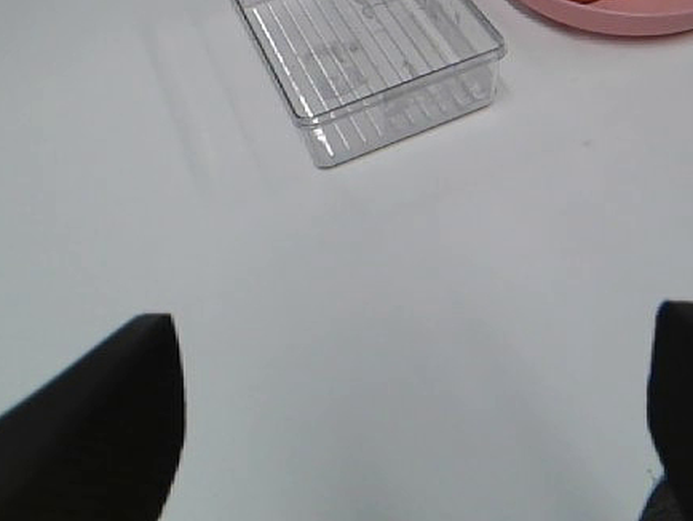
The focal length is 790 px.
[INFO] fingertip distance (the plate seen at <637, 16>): 43 centimetres
